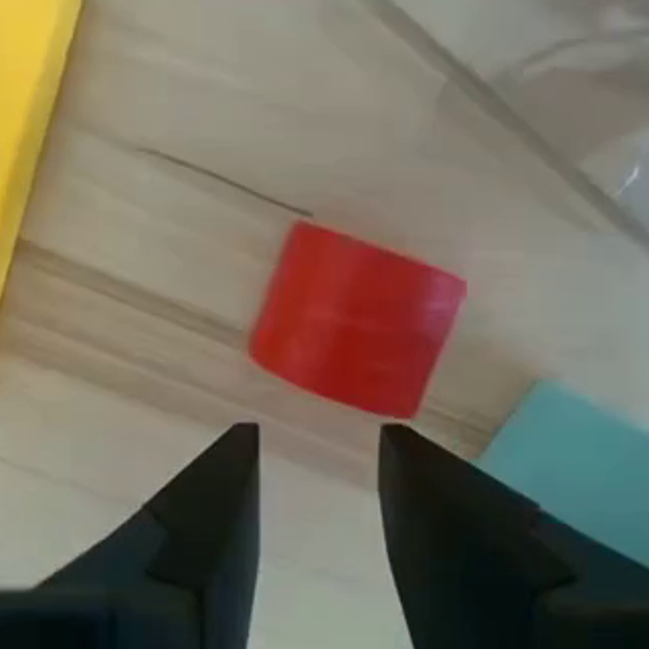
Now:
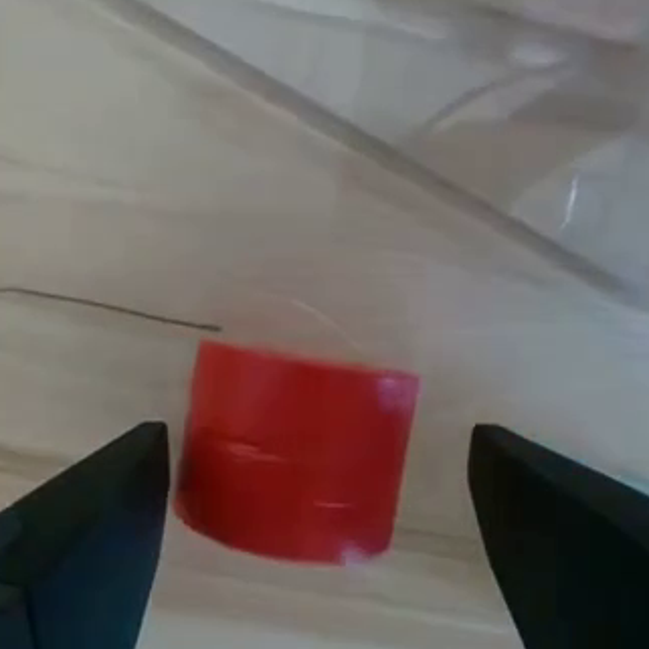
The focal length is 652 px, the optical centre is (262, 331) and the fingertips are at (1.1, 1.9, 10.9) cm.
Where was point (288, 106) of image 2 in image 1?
[402, 33]
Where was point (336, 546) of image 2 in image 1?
[379, 402]
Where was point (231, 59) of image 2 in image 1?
out of view
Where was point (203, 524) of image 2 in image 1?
[278, 367]
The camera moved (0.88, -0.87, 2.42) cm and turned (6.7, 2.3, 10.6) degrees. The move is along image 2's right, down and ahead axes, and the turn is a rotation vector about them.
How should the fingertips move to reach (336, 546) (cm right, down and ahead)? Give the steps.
Same point in image 1: (379, 402)
Lens distortion: small
Corrected for the turn = (379, 402) rotated by (-6.7, -2.3, -10.6) degrees = (372, 459)
Shift in y = 459 - 546 = -87 px
Pixels from centre = 459 - 331 = 128 px
Depth = (focal length * move down - pixels from centre * move ahead) / shift = (652 * (-0.87) - 128 * 2.42) / (-87) = (-567.24 - 309.76) / (-87) = -877 / (-87) = 10.1 cm
Right of the camera = (x - centre x) * depth / focal length = (336 - 262) * 10.1 / 652 = 1.1 cm
Down from the camera = (y - centre y) * depth / focal length = (546 - 331) * 10.1 / 652 = 3.3 cm
Offset = (right, down, depth) - fingertips = (1.1, 3.3, 10.1) - (1.1, 1.9, 10.9) = (0.0, 1.4, -0.8) cm
Is that point where the fingertips would close? maybe
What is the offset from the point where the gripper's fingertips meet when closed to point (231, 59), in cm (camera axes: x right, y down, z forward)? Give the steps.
Same point in image 1: out of view, so can't triangulate
Depth by eye ≈ 11.0 cm
Right of the camera = (x - centre x) * depth / focal length = (231 - 262) * 11.0 / 652 = -0.5 cm
Down from the camera = (y - centre y) * depth / focal length = (59 - 331) * 11.0 / 652 = -4.6 cm
Offset = (right, down, depth) - fingertips = (-0.5, -4.6, 11.0) - (1.1, 1.9, 10.9) = (-1.6, -6.5, 0.1) cm
Is that point where the fingertips would close? no
